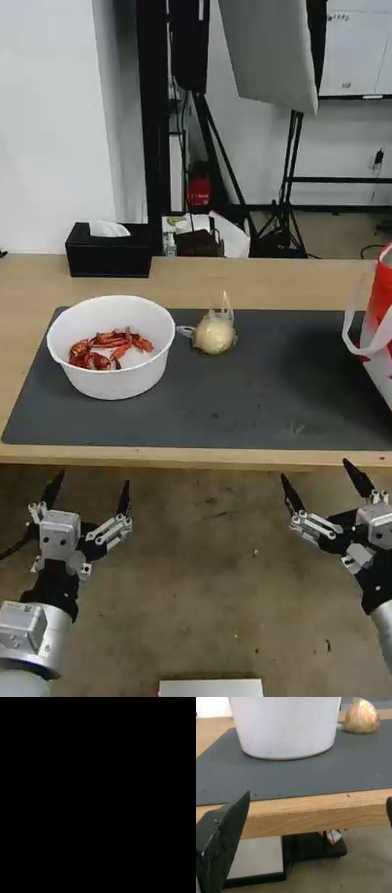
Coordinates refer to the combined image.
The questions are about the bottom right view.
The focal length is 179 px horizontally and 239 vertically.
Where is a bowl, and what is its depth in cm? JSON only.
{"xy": [284, 716], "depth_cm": 27.1}
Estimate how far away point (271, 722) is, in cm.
27.5
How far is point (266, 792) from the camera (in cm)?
22.6
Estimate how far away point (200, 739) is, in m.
0.465
